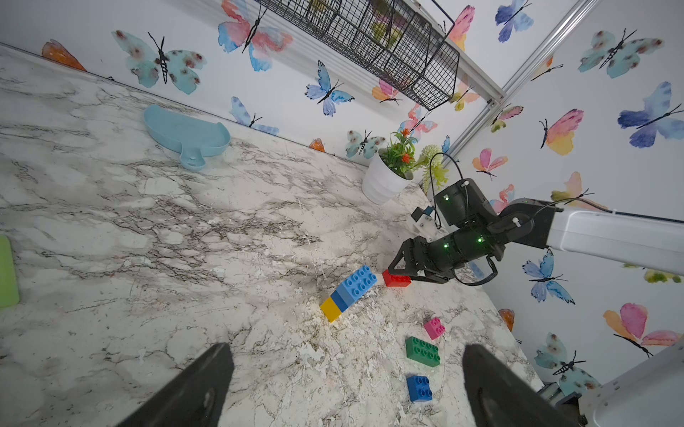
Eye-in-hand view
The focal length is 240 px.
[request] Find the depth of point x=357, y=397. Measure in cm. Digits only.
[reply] 35.3
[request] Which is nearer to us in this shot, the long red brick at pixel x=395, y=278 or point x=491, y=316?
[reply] long red brick at pixel x=395, y=278
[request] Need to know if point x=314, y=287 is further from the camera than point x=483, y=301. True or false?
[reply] false
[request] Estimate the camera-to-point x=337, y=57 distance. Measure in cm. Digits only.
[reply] 61.5
